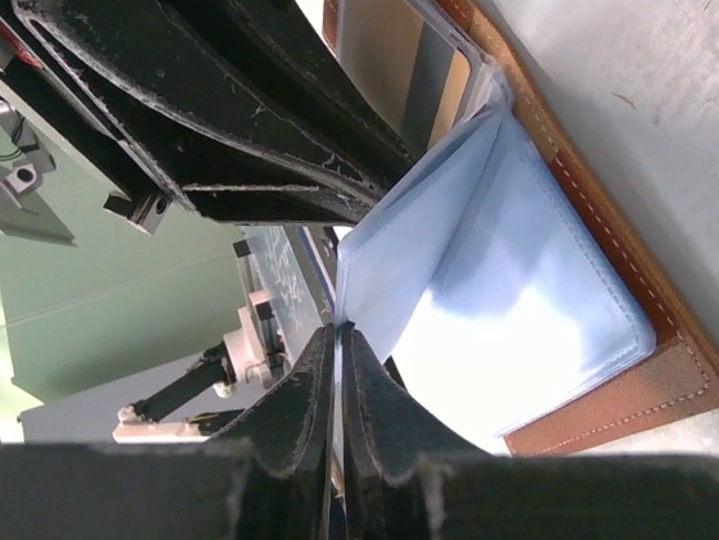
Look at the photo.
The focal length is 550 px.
depth of pixel column 692, row 243
[inches]
4.0 inches.
Estimate the distance from the camera to pixel column 453, row 113. [inches]
5.9 inches, roughly.
Which of pixel column 371, row 438 and pixel column 131, row 329 is at the front, depth-wise?
Should be pixel column 371, row 438.
is pixel column 319, row 379 more distant from the lens than pixel column 368, row 71
No
Looking at this photo, what's the depth of pixel column 472, row 308? [inches]
Somewhere near 6.7 inches.
